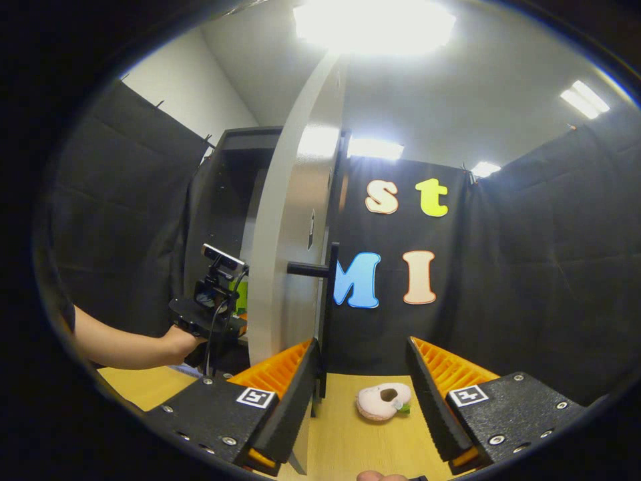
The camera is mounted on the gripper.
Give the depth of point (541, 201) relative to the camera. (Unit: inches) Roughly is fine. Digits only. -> 18
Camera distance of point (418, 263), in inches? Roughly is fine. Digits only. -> 34
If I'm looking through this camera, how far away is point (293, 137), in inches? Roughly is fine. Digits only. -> 5
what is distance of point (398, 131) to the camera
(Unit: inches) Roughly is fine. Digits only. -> 70
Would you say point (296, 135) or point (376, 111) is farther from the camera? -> point (376, 111)
